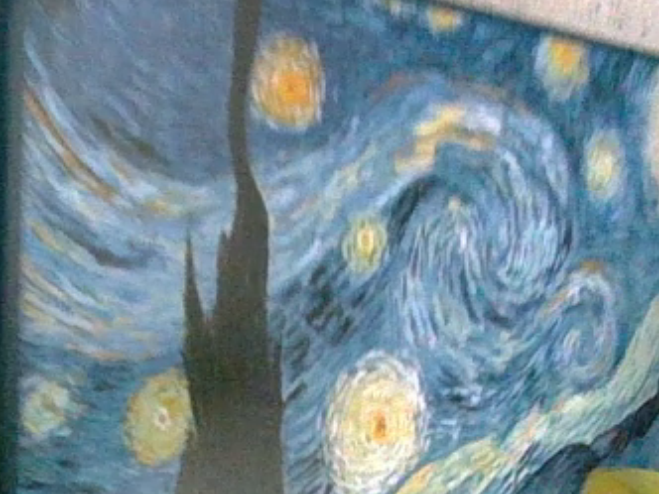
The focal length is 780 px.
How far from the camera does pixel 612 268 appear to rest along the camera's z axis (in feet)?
0.555

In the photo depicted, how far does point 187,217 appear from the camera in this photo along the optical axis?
0.095 meters

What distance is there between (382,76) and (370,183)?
0.053ft

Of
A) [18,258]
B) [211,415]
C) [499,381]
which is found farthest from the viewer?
[499,381]

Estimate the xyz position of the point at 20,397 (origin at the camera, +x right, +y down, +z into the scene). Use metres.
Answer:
(-0.034, 0.017, 0.082)

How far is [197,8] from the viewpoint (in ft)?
0.305

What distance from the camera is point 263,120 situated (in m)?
0.102

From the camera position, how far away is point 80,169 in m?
0.084

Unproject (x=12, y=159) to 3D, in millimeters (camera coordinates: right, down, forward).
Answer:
(-34, -9, 79)

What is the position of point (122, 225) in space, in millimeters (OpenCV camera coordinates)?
(-24, -3, 89)

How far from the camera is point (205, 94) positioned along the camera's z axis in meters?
0.095

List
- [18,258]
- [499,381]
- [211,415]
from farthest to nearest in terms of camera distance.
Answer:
[499,381]
[211,415]
[18,258]

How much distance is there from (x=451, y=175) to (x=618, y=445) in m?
0.083

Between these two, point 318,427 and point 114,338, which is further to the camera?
point 318,427

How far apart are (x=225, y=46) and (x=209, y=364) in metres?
0.041

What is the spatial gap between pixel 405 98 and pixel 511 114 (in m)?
0.027

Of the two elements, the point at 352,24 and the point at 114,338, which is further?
the point at 352,24

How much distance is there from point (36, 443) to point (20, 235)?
0.078ft

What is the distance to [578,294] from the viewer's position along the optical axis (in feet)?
0.527

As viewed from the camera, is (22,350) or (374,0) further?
(374,0)

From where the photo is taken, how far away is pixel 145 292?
9.2 centimetres

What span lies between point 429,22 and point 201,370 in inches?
2.56

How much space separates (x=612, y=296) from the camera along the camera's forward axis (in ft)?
0.558
